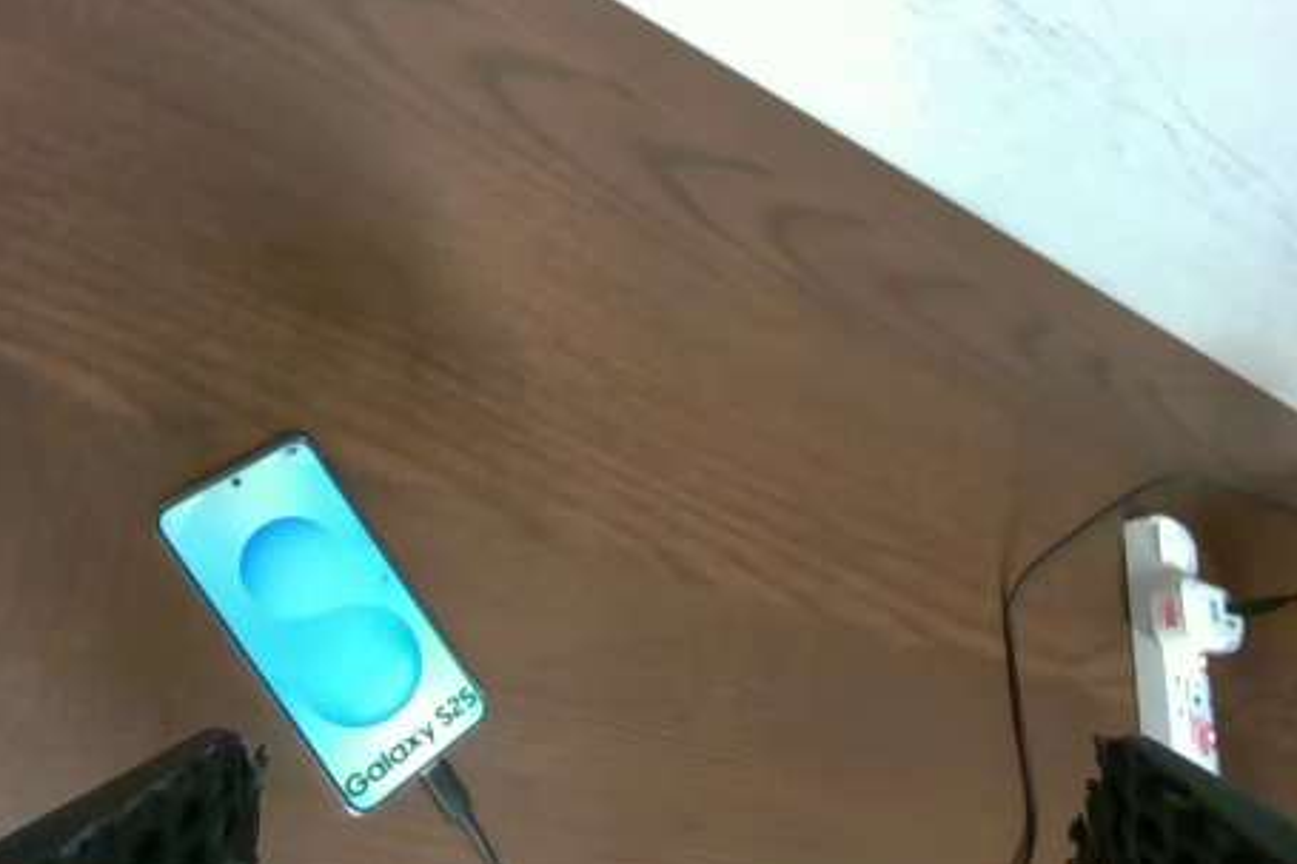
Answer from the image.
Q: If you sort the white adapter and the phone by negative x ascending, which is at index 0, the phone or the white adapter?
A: the white adapter
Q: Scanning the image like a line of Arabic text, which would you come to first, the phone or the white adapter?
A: the white adapter
